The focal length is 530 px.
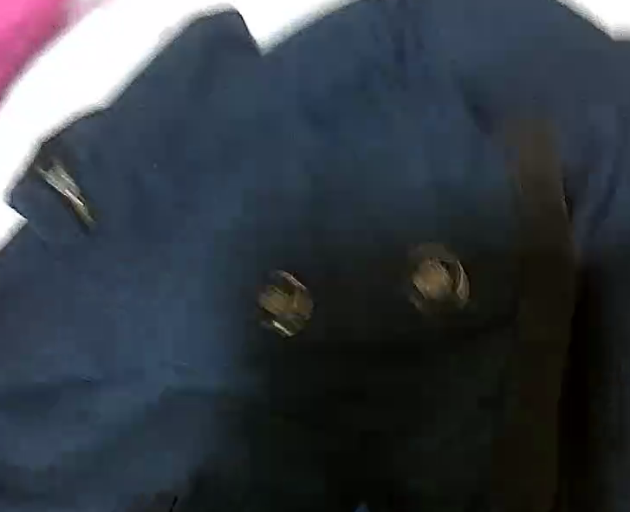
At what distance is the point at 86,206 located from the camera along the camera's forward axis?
261 mm

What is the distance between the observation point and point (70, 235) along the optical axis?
10.58 inches

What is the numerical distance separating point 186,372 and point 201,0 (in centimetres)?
40.1

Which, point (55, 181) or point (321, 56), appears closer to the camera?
point (321, 56)

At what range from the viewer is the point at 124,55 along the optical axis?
0.438m

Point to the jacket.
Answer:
[341,175]

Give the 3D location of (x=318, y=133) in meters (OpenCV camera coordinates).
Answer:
(0.002, -0.047, 0.199)

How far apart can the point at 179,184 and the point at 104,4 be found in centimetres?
36.1

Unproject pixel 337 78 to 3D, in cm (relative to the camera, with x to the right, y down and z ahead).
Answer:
(1.0, -7.2, 20.5)

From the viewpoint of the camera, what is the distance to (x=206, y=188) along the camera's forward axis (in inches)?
8.67

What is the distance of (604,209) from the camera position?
0.116m

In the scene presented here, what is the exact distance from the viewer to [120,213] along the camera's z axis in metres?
0.251

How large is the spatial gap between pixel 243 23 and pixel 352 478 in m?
0.247

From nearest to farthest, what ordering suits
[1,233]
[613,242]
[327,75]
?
1. [613,242]
2. [327,75]
3. [1,233]

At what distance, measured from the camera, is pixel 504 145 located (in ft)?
0.459

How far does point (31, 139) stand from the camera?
17.26 inches

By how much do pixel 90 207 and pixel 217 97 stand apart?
87mm

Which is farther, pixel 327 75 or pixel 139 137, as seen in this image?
pixel 139 137
